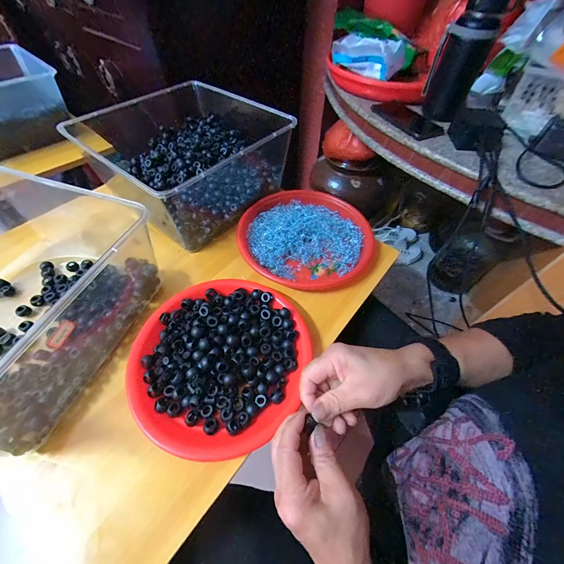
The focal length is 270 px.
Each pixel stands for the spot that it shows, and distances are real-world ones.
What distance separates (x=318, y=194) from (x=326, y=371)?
15.39 inches

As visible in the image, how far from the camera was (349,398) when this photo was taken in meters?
0.255

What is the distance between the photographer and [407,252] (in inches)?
41.15

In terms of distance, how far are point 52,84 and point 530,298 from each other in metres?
1.136

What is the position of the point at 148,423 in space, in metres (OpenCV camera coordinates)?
(-0.152, 0.161, 0.302)

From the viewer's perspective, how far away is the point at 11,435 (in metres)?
0.287

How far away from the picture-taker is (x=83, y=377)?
0.331 m

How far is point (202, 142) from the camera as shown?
0.526 metres

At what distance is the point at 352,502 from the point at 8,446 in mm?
353

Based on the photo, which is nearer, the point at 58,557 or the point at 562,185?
the point at 58,557

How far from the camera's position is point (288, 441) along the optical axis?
238mm

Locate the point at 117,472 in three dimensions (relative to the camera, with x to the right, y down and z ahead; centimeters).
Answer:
(-18.4, 21.3, 29.8)

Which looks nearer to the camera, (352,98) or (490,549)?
(490,549)

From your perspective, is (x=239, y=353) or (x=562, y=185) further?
(x=562, y=185)

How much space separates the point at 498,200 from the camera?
0.493m

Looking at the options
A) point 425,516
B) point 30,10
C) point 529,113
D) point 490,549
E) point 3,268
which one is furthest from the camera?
point 30,10

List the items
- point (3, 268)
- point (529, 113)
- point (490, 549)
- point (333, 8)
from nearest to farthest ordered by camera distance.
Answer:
1. point (490, 549)
2. point (3, 268)
3. point (529, 113)
4. point (333, 8)

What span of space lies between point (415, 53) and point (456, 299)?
756 mm

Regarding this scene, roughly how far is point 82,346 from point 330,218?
0.458 meters

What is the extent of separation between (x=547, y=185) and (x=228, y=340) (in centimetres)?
62.0

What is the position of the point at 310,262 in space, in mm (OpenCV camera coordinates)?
(50, -34, 470)

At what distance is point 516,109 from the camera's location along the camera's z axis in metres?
0.562

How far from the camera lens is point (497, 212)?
1.659 feet
